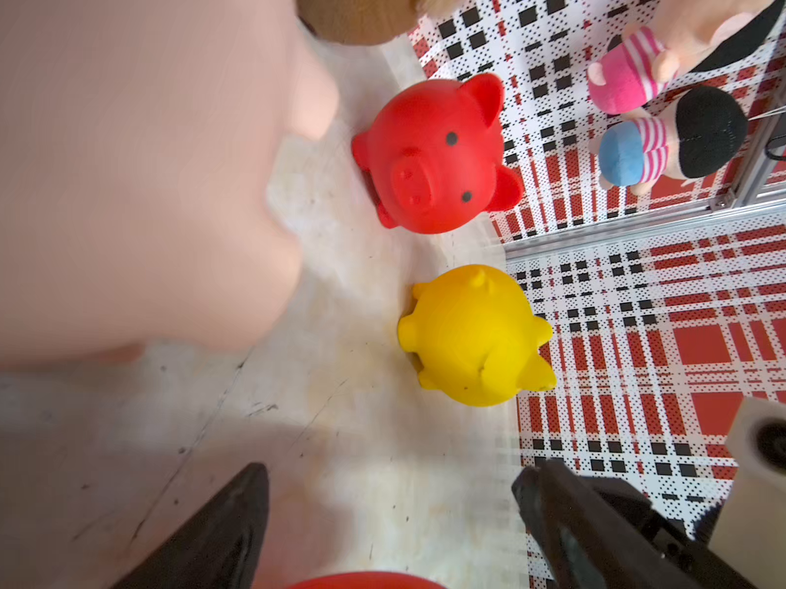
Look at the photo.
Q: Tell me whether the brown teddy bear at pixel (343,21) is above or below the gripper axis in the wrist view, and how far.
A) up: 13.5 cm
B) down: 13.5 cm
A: A
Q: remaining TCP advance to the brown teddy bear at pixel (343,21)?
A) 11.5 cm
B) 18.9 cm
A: B
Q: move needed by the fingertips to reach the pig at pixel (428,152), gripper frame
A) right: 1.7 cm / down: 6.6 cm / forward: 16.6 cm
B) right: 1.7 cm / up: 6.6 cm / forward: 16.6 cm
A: B
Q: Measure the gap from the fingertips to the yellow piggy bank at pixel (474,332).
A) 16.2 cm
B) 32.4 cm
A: A
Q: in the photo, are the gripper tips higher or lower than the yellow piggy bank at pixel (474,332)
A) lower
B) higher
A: A
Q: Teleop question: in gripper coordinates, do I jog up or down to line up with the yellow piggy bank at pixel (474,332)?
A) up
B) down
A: B
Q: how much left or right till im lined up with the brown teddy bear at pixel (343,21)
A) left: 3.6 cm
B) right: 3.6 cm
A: A
